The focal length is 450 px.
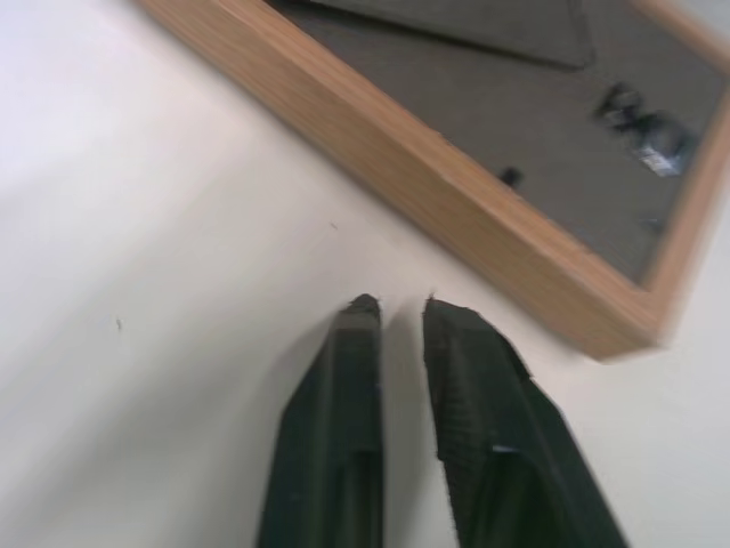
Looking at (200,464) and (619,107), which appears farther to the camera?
(619,107)

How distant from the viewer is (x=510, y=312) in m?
0.118

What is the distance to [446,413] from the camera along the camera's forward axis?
79 mm

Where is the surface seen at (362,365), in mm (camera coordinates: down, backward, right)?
(14, -70, 0)

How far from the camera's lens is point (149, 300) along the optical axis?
9.8 cm

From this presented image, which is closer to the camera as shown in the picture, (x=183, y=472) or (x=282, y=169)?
(x=183, y=472)

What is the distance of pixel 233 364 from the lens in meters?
0.096

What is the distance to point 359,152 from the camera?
111 mm

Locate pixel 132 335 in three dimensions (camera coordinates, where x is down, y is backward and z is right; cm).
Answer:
(1.3, -9.5, -4.9)

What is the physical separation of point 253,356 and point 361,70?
0.232 feet

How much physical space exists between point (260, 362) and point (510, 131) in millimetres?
80

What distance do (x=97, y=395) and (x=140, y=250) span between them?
0.108ft

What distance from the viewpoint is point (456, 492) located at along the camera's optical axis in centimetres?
7.3

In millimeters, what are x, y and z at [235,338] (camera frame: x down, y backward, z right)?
(14, -99, -28)

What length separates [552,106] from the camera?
117 mm

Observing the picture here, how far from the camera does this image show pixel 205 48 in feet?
0.397

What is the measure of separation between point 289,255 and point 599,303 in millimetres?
72

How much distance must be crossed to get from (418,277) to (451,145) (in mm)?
34

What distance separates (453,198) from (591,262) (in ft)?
0.111

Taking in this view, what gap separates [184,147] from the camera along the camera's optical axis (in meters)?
0.116
